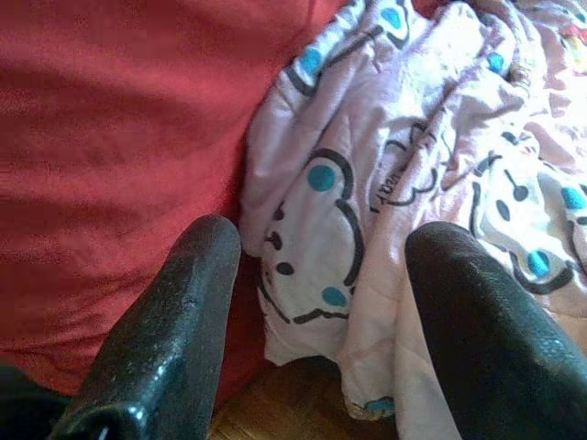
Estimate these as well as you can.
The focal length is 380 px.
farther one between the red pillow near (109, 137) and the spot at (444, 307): the red pillow near (109, 137)
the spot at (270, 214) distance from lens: 40 centimetres
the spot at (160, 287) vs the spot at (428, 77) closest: the spot at (160, 287)
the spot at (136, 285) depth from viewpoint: 33 centimetres
